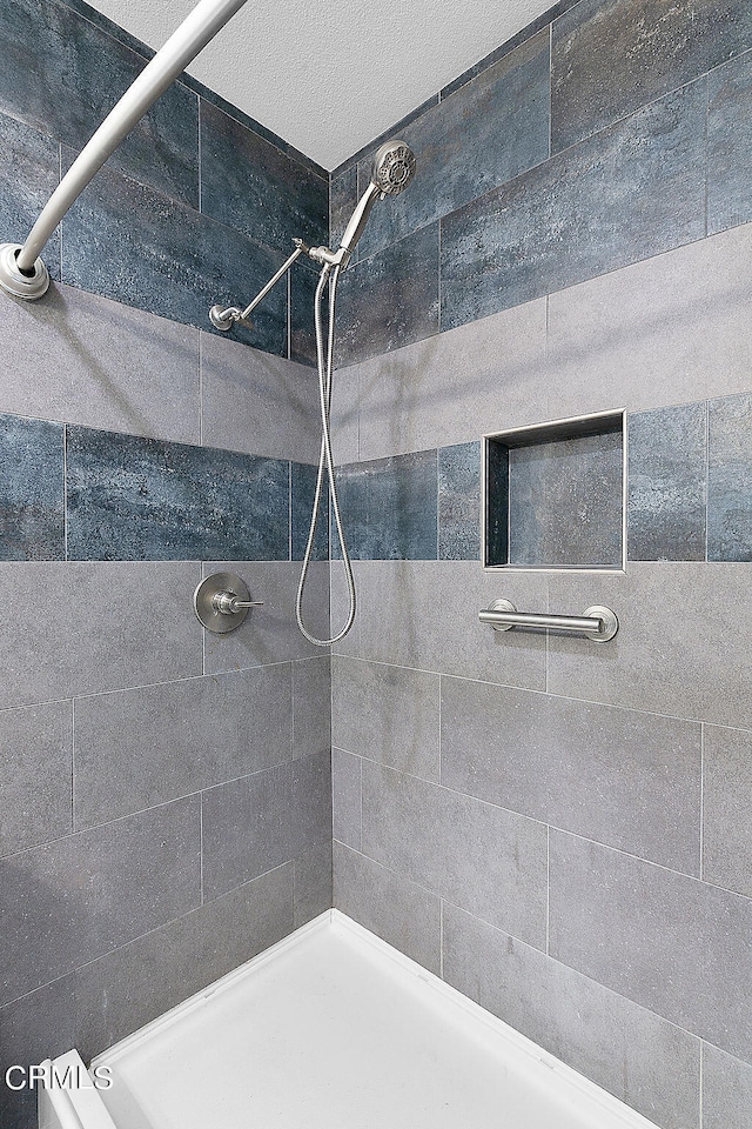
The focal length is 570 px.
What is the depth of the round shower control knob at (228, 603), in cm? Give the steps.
Endpoints: (243, 580), (200, 624)
Physical span: about 15.5 cm
Span in the image = sqrt((243 - 200)^2 + (624 - 580)^2) = 62 px
Depth = focal length * physical span / span in the image = 570 * 15.5 / 62 = 142.5 cm
